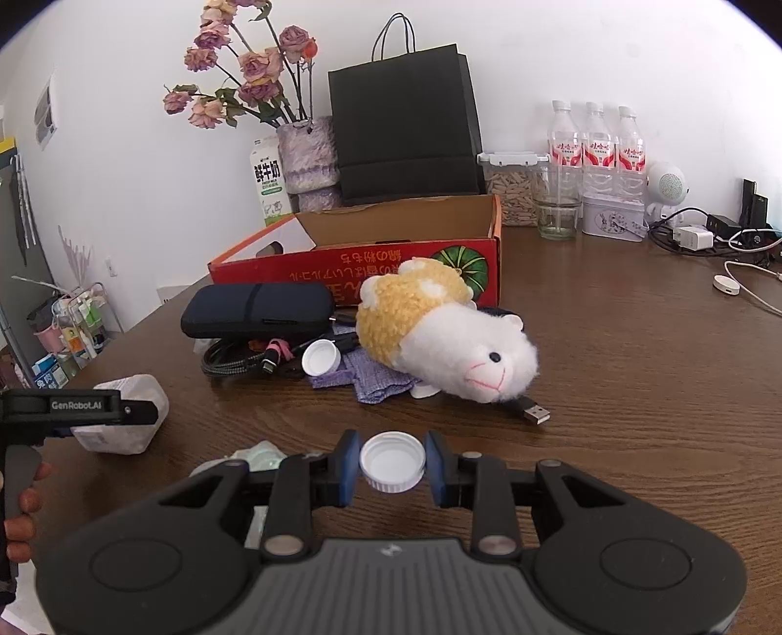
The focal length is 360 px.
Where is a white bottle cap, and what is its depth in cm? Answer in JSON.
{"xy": [392, 459], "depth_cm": 11.9}
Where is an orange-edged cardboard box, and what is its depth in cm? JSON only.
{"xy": [370, 250], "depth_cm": 32.3}
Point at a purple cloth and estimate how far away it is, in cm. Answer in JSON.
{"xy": [376, 382], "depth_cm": 24.6}
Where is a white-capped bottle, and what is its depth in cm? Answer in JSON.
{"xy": [563, 133], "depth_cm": 48.9}
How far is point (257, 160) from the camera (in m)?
0.670
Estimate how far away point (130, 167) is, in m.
0.929
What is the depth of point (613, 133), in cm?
46.1
